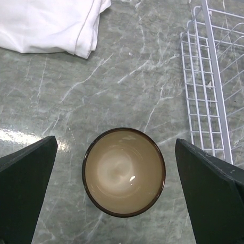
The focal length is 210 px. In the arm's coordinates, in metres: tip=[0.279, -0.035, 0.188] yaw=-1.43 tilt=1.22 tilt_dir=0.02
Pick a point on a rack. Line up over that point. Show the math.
Rack: pixel (220, 95)
Where the gripper would land: (87, 160)
Gap right in the image ≈ 0.165 m
Gap up in the image ≈ 0.089 m
Image right, in the arm's axes = (cos(yaw), sin(yaw)) = (cos(-1.43), sin(-1.43)) = (0.140, -0.990)
Image up, in the arm's axes = (-sin(yaw), cos(yaw)) = (0.990, 0.140)
Move = gap right * image right + gap up * image up = 0.165 * (0.140, -0.990) + 0.089 * (0.990, 0.140) = (0.111, -0.151) m
Goal = tip + move = (0.279, -0.035) + (0.111, -0.151) = (0.390, -0.186) m
Length of the move = sqrt(0.111^2 + (-0.151)^2) = 0.187 m
Already lined up (within 0.02 m)? 0.187 >= 0.02, so no
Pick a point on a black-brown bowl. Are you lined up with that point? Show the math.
Black-brown bowl: pixel (123, 172)
Where the gripper would land: (87, 160)
Gap right in the image ≈ 0.065 m
Gap up in the image ≈ -0.009 m
Image right, in the arm's axes = (cos(yaw), sin(yaw)) = (cos(-1.43), sin(-1.43)) = (0.140, -0.990)
Image up, in the arm's axes = (-sin(yaw), cos(yaw)) = (0.990, 0.140)
Move = gap right * image right + gap up * image up = 0.065 * (0.140, -0.990) + (-0.009) * (0.990, 0.140) = (0.000, -0.066) m
Goal = tip + move = (0.279, -0.035) + (0.000, -0.066) = (0.279, -0.101) m
Length of the move = sqrt(0.000^2 + (-0.066)^2) = 0.066 m
Lined up (within 0.02 m)? 0.066 >= 0.02, so no
